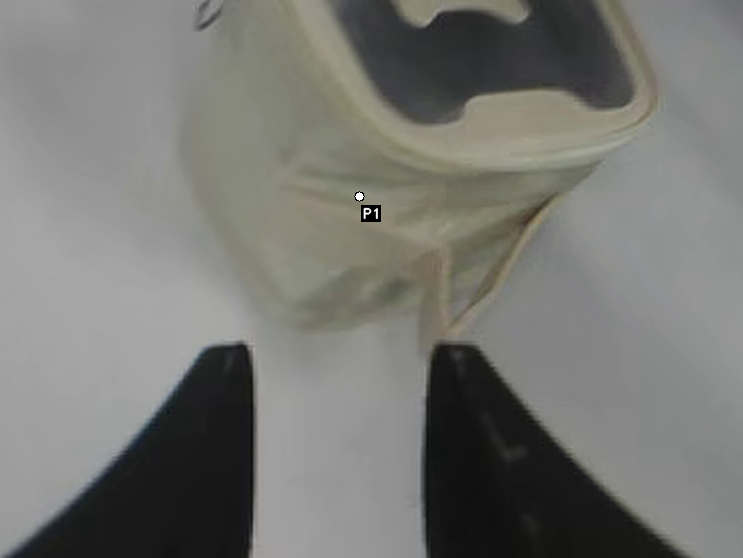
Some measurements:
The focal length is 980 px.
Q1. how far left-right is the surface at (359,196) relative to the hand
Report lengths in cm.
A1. right: 1.2

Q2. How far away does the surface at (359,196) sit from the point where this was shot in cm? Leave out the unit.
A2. 40.0

